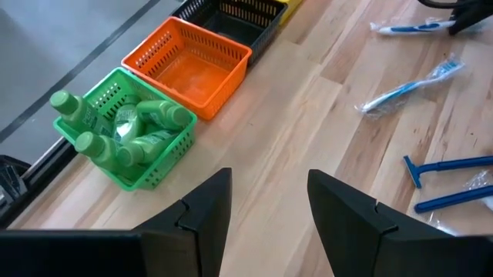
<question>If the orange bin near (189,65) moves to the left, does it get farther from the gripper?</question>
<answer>yes</answer>
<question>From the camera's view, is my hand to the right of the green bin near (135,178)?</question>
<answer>yes</answer>
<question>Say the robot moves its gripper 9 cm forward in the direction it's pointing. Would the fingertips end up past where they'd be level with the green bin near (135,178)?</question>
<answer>no</answer>
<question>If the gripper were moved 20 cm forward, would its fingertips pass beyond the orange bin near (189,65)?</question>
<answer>no</answer>
